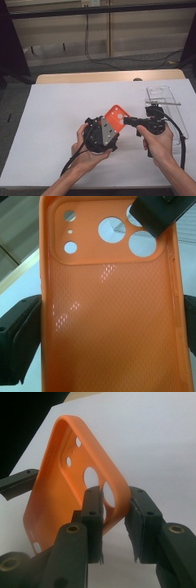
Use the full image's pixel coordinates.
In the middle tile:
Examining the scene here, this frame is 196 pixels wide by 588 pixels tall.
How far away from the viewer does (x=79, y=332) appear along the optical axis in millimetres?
90

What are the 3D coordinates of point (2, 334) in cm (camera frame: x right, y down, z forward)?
(-3.2, 1.4, 5.9)

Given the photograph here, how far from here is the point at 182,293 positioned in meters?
0.09

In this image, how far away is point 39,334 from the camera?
84mm

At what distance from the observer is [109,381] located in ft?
0.29

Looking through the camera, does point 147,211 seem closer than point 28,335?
No

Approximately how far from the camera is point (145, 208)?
3.77 inches

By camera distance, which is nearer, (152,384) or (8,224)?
(152,384)

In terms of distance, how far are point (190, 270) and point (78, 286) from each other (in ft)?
0.60

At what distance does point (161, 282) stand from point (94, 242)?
4.1 cm

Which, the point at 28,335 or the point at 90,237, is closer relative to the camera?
the point at 28,335

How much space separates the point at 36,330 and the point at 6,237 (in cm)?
148.3

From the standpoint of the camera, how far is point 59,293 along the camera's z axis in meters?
0.09

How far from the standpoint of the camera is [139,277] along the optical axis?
94 millimetres

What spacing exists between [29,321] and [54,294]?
0.02m

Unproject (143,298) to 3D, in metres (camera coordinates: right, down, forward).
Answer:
(0.024, 0.002, 0.093)

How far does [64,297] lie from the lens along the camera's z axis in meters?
0.09

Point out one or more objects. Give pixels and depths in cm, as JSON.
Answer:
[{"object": "case", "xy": [113, 319], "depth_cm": 9.2}]
